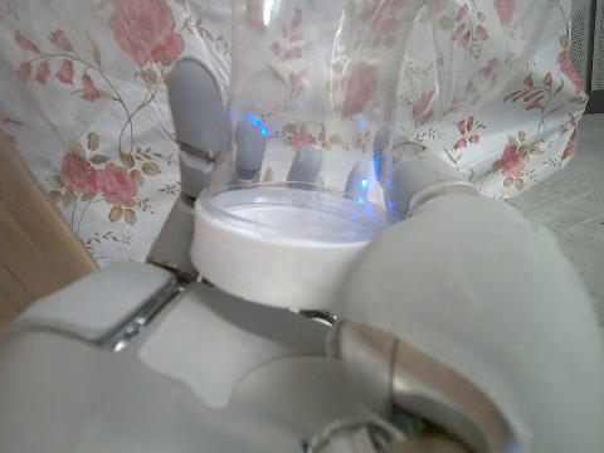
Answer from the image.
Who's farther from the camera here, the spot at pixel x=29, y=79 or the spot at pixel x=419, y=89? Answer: The spot at pixel x=419, y=89.
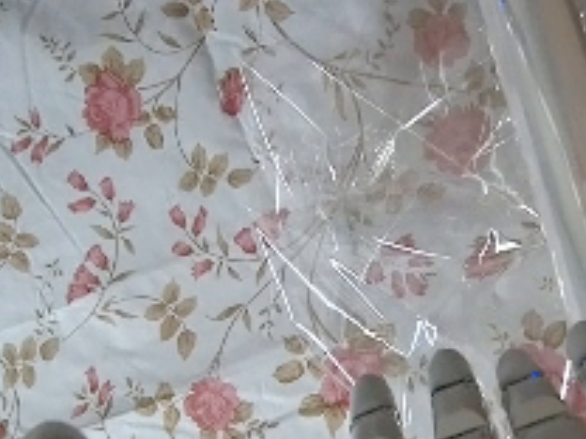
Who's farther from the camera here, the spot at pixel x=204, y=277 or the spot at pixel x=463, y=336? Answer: The spot at pixel x=204, y=277.
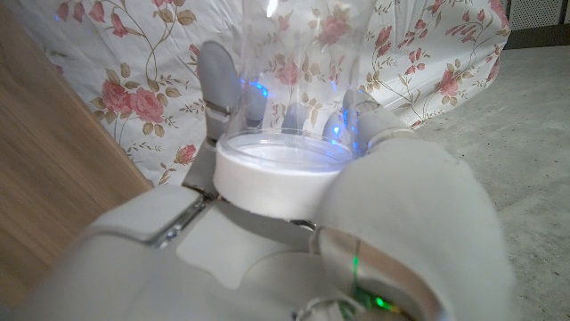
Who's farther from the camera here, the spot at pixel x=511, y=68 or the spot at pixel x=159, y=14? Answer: The spot at pixel x=511, y=68.
